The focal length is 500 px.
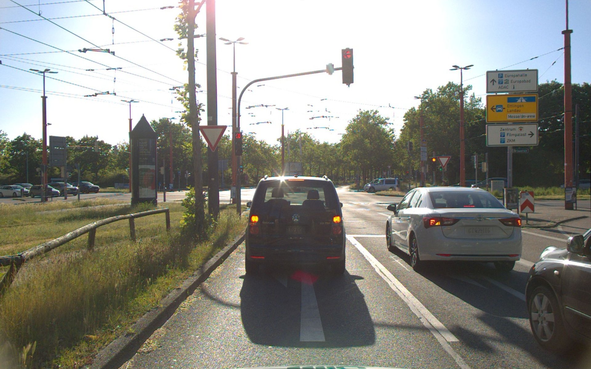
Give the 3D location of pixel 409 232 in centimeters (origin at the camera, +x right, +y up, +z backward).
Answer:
(213, -95, -967)

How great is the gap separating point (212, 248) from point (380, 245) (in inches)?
172

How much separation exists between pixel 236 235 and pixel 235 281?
5.12 meters

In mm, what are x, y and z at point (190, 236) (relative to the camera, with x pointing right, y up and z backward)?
(-2543, -1202, -11492)

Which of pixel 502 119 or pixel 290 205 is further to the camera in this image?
pixel 502 119

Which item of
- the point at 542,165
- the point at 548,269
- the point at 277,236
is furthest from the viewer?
the point at 542,165

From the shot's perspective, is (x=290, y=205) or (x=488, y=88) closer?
(x=290, y=205)

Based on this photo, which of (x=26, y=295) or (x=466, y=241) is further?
(x=466, y=241)

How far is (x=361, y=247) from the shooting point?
39.3 feet

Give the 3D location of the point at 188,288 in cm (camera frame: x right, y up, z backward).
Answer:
(-149, -137, -663)

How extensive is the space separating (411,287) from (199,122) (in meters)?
7.19

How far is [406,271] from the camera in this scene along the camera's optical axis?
8713 millimetres

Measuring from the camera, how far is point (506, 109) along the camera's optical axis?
73.4 ft

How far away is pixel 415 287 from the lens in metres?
7.35

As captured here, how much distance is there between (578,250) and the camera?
4.20 metres

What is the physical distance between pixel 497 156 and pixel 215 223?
208 feet

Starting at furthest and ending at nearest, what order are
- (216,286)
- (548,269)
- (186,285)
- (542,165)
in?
(542,165)
(216,286)
(186,285)
(548,269)

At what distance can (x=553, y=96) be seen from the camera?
213 ft

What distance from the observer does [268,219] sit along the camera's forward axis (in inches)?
312

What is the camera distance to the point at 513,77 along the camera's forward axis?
73.1 ft

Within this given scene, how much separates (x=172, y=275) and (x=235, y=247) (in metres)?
3.97

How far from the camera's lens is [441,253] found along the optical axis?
322 inches

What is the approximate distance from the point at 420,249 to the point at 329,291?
2.35 meters
